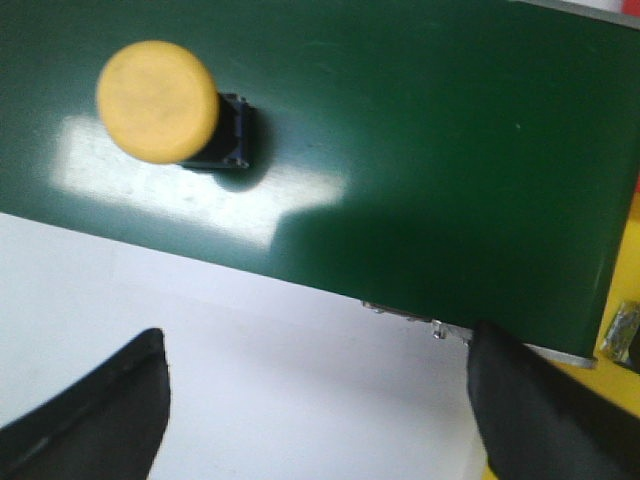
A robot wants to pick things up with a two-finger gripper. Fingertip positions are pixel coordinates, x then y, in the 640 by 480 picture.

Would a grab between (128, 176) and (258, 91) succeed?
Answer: Yes

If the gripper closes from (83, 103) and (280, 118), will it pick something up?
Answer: Yes

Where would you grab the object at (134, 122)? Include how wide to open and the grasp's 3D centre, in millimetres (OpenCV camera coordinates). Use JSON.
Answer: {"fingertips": [[141, 188], [227, 48]], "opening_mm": 60, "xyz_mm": [-49, -40, 182]}

